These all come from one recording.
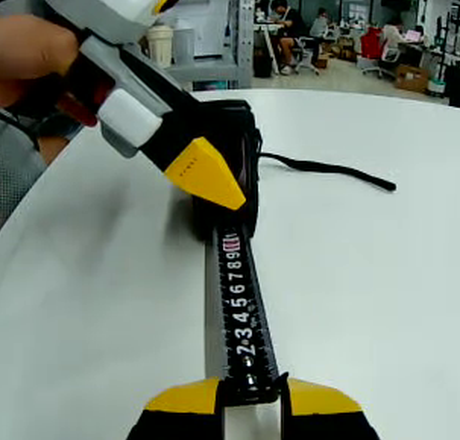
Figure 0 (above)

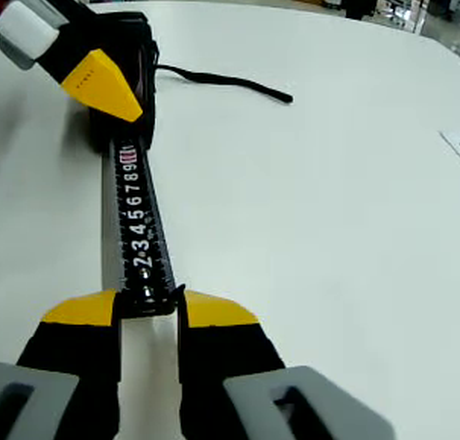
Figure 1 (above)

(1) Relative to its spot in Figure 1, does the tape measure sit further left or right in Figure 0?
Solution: Right.
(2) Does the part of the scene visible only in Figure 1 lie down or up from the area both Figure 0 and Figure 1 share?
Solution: Down.
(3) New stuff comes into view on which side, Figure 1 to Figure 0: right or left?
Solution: Left.
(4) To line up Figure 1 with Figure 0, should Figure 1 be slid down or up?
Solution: Down.
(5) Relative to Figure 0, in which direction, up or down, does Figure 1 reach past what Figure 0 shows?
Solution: Down.
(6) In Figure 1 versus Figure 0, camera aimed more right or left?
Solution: Right.
